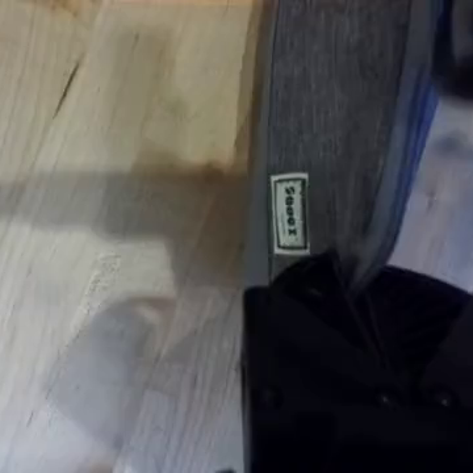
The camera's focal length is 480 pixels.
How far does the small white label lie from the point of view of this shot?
20.6 cm
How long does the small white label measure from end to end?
3.6 cm
